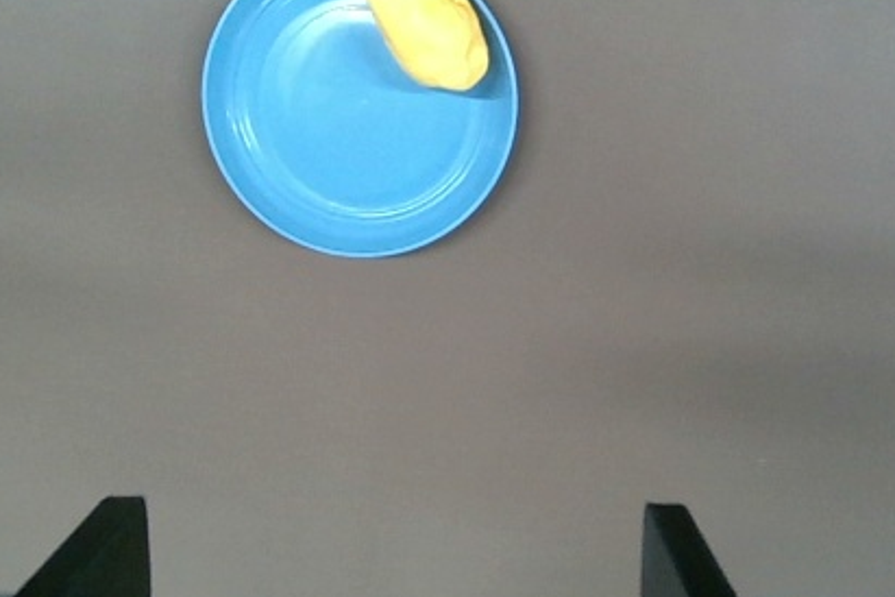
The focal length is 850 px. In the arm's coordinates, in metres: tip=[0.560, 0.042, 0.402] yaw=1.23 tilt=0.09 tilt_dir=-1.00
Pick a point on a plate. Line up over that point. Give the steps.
Plate: at (358, 162)
Where the gripper would land: (470, 191)
Error right in the image ≈ -0.073 m
Error up in the image ≈ 0.019 m
Image right, in the arm's axes = (cos(yaw), sin(yaw)) = (cos(1.23), sin(1.23)) = (0.334, 0.942)
Image up, in the arm's axes = (-sin(yaw), cos(yaw)) = (-0.942, 0.334)
Move = error right × image right + error up × image up = -0.073 × (0.334, 0.942) + 0.019 × (-0.942, 0.334) = (-0.042, -0.062) m
Goal = tip + move = (0.560, 0.042) + (-0.042, -0.062) = (0.518, -0.020) m
Distance to move = √((-0.042)² + (-0.062)²) = 0.075 m
Lined up to begin with (within 0.02 m)? 0.075 ≥ 0.02, so no
